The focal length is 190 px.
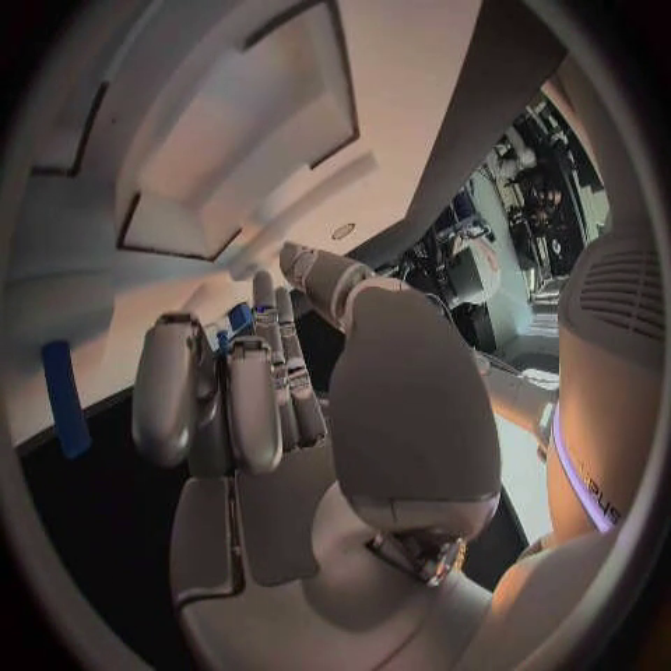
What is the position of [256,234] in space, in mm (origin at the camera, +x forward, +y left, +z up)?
(99, 43, 47)

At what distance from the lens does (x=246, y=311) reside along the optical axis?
0.173 meters

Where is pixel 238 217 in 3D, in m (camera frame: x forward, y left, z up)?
(0.057, 0.032, 0.033)

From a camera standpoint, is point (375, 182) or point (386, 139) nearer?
point (386, 139)

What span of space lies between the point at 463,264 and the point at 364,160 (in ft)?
5.361

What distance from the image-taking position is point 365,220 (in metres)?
0.162

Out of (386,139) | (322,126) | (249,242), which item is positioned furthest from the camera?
(249,242)

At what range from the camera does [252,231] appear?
0.309ft

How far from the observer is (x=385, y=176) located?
0.352 feet

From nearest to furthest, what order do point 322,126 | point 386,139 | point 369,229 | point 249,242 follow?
1. point 322,126
2. point 386,139
3. point 249,242
4. point 369,229

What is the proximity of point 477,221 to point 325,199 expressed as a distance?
62.81 inches

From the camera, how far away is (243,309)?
6.67 inches

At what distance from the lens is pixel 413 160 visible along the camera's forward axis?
0.101 m

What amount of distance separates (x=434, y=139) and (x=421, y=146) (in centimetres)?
1.0

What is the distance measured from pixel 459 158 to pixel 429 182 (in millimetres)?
37

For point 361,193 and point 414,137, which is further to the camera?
point 361,193

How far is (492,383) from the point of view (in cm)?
35.9

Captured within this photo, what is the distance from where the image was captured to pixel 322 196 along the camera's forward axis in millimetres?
93

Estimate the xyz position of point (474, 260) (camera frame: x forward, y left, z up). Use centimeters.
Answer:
(122.9, -116.7, 49.0)

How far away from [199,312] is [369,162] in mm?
152

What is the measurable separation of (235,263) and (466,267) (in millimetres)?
1683

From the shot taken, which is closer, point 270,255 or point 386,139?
point 386,139

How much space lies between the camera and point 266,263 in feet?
0.425
